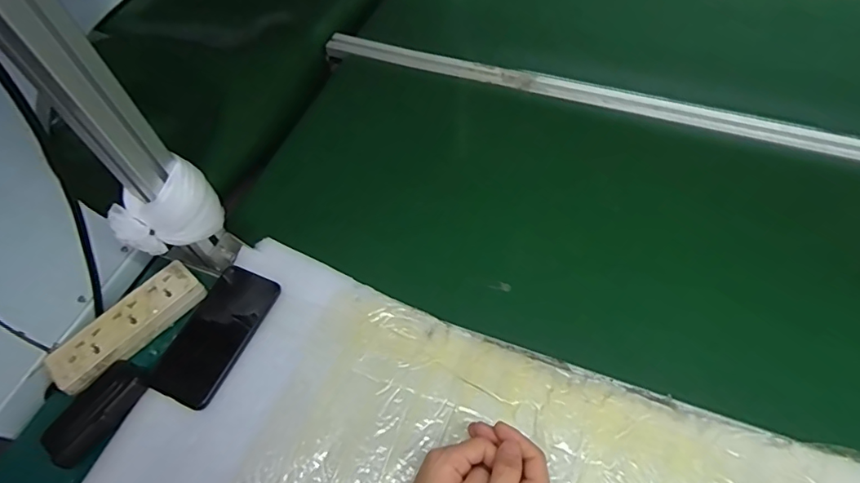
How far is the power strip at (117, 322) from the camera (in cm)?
56.1
